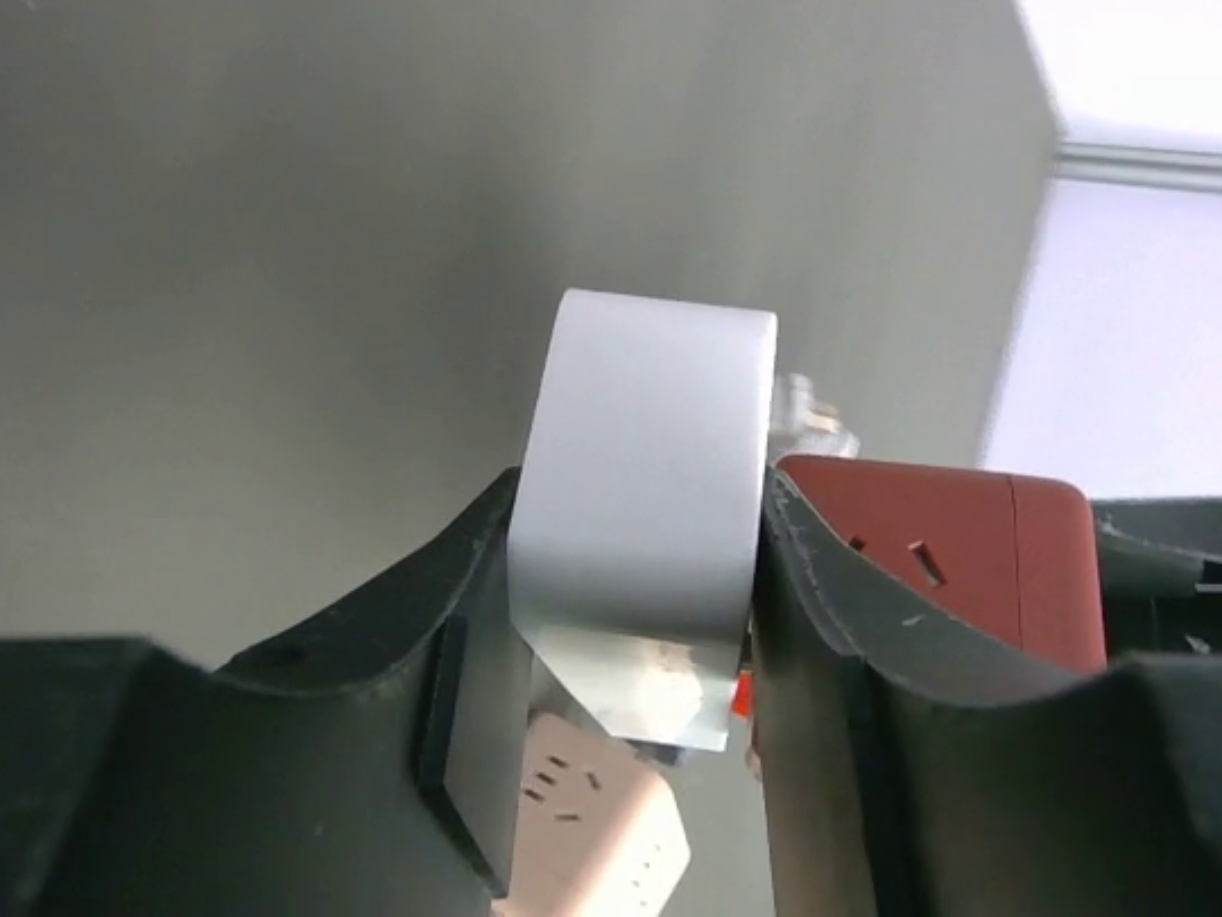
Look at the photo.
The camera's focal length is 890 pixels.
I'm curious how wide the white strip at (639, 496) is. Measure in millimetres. approx. 30 mm
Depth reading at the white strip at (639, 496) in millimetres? approx. 111 mm
